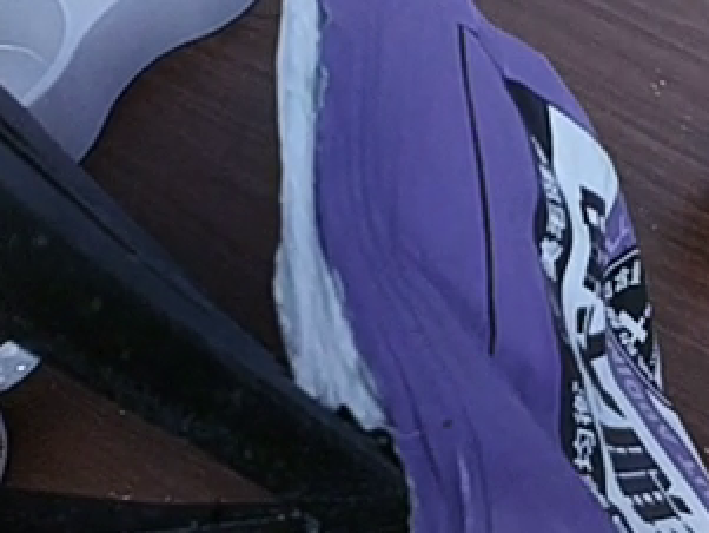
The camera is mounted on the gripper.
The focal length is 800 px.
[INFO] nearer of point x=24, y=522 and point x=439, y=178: Point x=24, y=522.
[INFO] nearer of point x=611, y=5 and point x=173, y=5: Point x=173, y=5.
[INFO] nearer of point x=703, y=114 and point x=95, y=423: Point x=95, y=423.
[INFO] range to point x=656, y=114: 19.6 inches.
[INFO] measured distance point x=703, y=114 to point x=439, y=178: 17.4 inches.
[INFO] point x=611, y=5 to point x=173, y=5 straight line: 12.4 inches.
